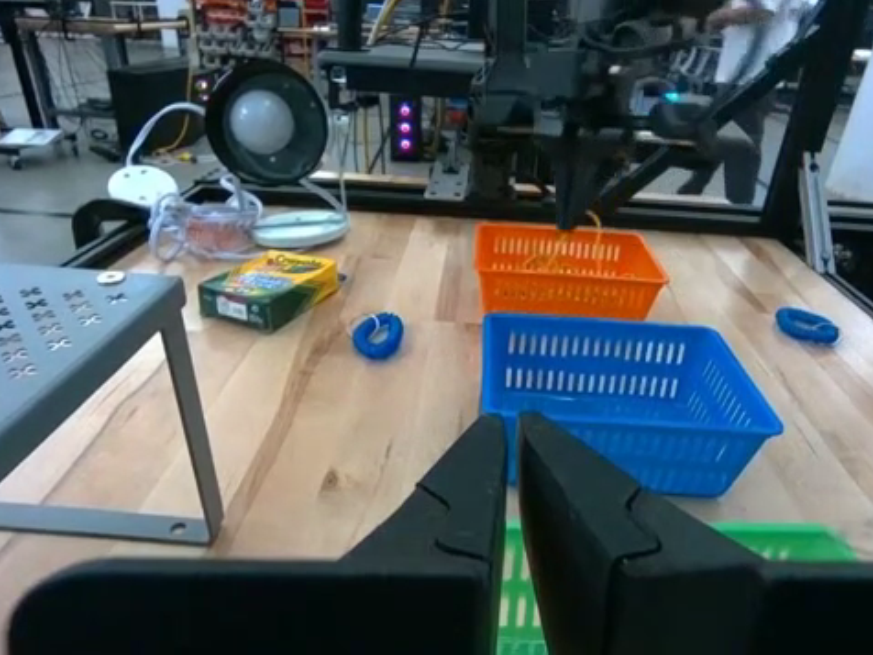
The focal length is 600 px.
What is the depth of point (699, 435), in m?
0.298
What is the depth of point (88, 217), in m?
0.606
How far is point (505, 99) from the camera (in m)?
0.489
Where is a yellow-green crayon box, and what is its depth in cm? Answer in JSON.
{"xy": [266, 290], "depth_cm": 47.1}
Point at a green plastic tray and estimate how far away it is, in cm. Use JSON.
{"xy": [780, 542], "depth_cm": 23.4}
